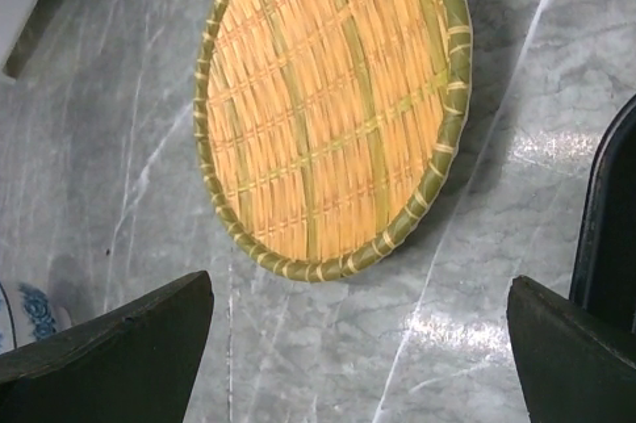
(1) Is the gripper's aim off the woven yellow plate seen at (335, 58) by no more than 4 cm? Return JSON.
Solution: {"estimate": true}
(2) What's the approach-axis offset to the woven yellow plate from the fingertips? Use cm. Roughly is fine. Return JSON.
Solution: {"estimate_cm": 13}
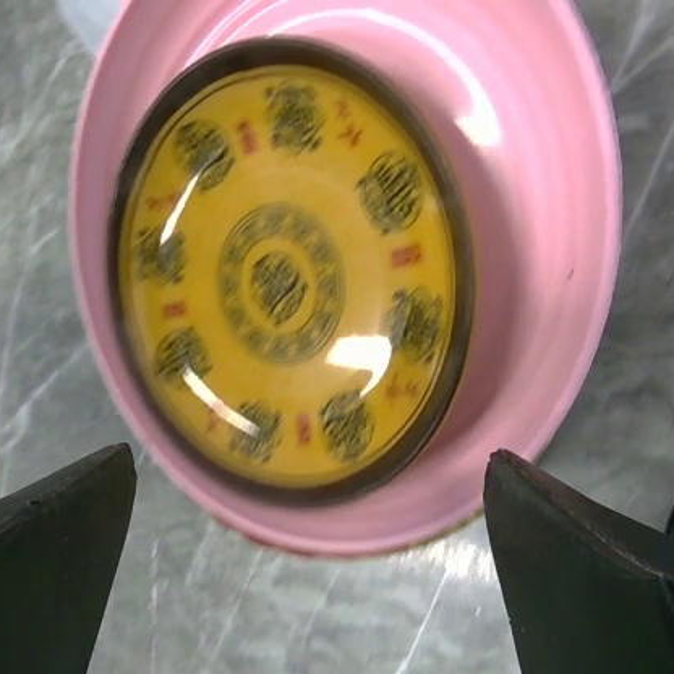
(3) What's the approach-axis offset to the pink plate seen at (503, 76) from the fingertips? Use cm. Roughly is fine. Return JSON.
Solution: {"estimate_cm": 9}
